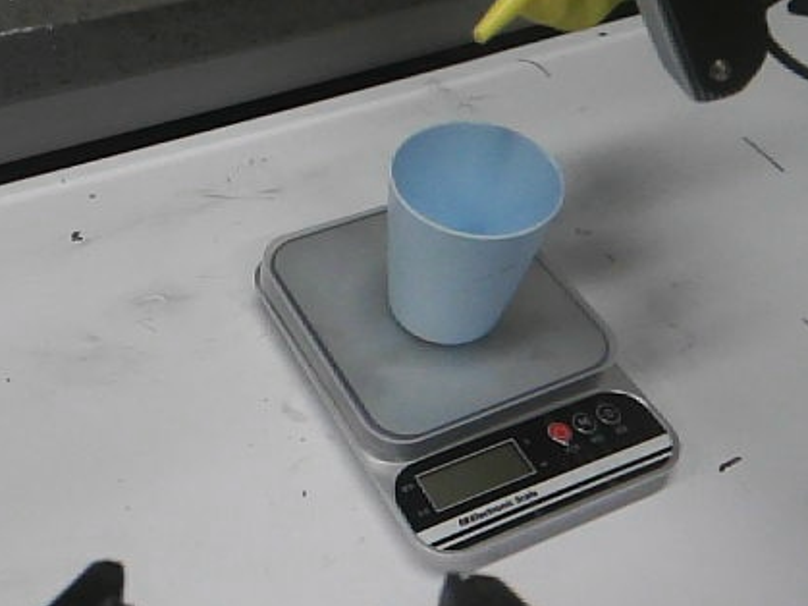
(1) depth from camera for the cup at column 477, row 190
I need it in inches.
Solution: 17.7
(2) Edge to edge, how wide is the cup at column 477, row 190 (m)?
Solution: 0.067
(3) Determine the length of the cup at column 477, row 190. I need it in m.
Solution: 0.098
